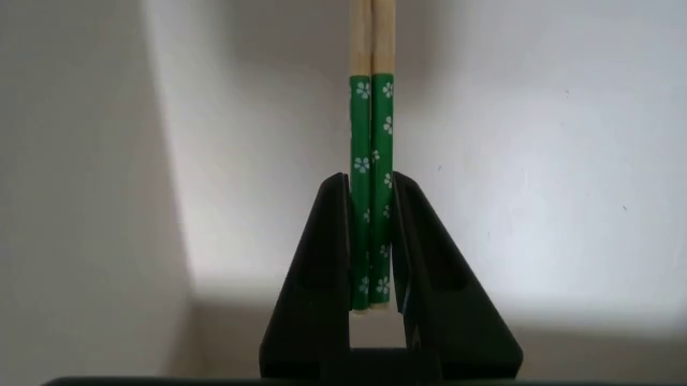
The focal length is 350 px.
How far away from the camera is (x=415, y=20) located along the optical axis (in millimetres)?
143

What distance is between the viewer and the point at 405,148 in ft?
0.55

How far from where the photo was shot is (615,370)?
0.23 meters

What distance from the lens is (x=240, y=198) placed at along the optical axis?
193mm
